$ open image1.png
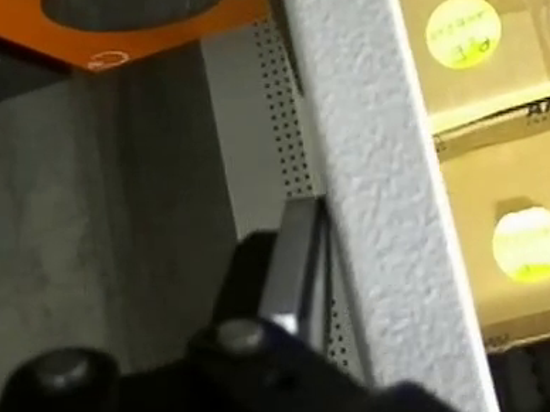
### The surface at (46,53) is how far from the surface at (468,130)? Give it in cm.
54 centimetres

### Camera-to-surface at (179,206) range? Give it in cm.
122 centimetres

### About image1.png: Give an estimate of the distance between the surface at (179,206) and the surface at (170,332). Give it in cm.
15 centimetres

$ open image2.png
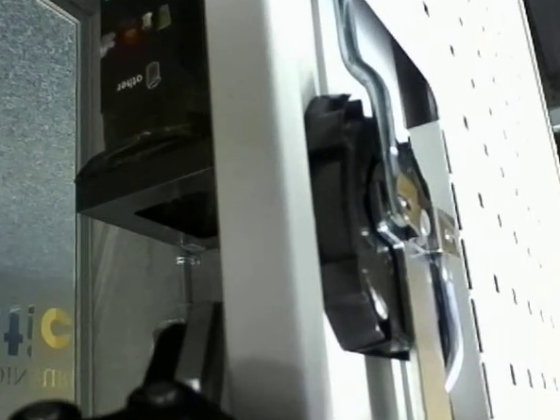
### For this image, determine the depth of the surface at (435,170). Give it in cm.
24 centimetres

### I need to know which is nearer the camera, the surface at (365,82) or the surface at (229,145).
The surface at (229,145)

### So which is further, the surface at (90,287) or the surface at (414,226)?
The surface at (90,287)

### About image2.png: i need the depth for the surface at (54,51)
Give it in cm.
156 centimetres

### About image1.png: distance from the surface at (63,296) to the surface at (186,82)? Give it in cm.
30 centimetres

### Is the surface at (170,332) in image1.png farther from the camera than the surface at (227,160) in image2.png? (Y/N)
Y

